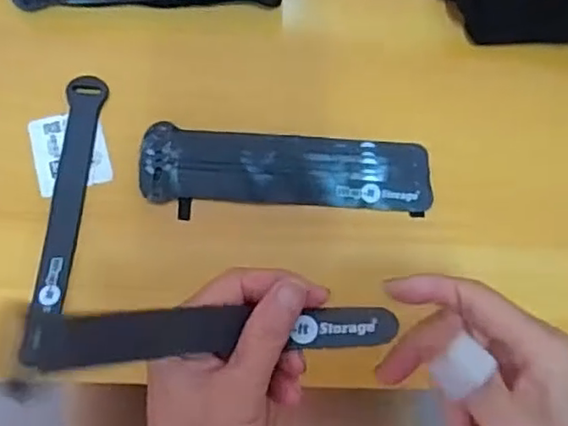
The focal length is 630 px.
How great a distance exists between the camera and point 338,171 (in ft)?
1.460

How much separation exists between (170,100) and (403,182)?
0.179m

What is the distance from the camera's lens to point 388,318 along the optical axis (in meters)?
0.294

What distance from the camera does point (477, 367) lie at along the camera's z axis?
24.6 centimetres

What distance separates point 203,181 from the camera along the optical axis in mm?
436

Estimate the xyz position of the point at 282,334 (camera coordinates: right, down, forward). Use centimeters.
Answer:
(-0.1, 5.3, 28.0)

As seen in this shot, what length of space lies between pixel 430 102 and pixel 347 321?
0.255 m

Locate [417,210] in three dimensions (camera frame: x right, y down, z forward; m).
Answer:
(0.093, -0.002, 0.440)

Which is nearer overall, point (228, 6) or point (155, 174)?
point (155, 174)

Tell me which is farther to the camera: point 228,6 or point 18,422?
point 18,422

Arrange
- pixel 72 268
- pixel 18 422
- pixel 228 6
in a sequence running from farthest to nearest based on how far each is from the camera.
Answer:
pixel 18 422
pixel 228 6
pixel 72 268

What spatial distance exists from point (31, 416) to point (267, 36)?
70.7 cm

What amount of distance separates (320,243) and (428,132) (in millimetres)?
134

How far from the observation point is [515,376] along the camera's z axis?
27.3 centimetres

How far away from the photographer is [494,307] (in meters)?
0.283

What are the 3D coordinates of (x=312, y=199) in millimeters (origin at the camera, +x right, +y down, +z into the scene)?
(20, -10, 444)

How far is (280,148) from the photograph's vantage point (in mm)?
449

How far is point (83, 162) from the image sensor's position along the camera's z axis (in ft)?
1.424

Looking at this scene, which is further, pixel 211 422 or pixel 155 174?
pixel 155 174

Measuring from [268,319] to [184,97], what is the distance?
234 mm

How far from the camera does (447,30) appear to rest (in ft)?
1.607

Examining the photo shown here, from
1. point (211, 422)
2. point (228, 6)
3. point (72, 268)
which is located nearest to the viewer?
point (211, 422)

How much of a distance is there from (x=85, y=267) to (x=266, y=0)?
9.42 inches
